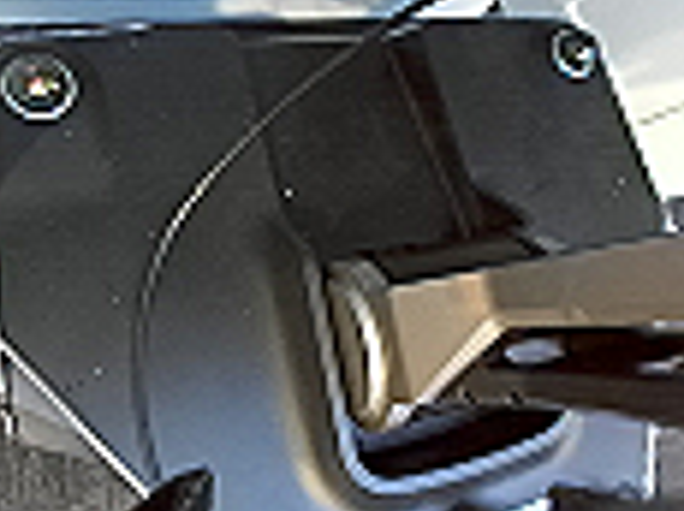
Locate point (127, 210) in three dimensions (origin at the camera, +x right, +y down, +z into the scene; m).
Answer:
(-0.164, -0.034, 0.393)

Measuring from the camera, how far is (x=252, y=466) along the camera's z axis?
1.233 ft

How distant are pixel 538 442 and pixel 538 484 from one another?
0.04m

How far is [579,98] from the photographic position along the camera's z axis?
609 mm

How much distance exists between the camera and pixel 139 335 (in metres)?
0.37

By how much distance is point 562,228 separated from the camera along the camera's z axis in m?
0.55

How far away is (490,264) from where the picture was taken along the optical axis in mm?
401

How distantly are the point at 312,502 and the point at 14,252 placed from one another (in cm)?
28.0

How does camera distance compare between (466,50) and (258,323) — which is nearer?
(258,323)

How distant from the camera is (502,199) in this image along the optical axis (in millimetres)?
533

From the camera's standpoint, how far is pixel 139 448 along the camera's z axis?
1.157 ft

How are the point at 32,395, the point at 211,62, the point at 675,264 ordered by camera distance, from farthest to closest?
the point at 211,62 → the point at 32,395 → the point at 675,264

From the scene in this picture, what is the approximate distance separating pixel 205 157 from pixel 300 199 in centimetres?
9.5

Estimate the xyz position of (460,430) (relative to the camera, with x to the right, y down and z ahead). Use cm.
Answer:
(10.3, 15.4, 47.8)

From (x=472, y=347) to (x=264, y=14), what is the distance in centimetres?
64.6

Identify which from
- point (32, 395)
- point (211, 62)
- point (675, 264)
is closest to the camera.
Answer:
point (675, 264)

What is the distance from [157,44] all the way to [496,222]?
0.34 meters

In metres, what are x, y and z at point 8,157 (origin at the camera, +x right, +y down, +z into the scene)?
(-0.246, -0.073, 0.370)

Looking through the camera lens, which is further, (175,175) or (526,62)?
(526,62)

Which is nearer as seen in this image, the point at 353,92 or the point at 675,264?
the point at 675,264

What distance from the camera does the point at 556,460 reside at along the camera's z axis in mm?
470

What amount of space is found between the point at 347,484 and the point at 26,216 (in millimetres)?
306

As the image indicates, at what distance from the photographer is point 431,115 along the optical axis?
55.5cm
